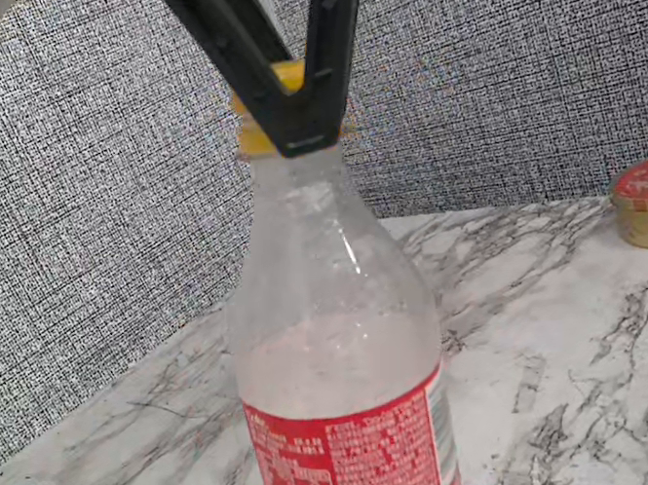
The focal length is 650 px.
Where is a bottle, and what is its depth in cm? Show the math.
Position in the image: (332, 317)
Endpoints: (265, 483), (455, 457)
Span in the image = √((455 − 265)² + (483 − 457)²) = 192 px
Actual span ≈ 5.4 cm
Distance from the camera = focal length × actual span ÷ span in the image = 650 × 5.4 ÷ 192 = 18.3 cm
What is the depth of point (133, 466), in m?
0.540
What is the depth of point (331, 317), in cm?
16.9
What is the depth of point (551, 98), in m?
0.673
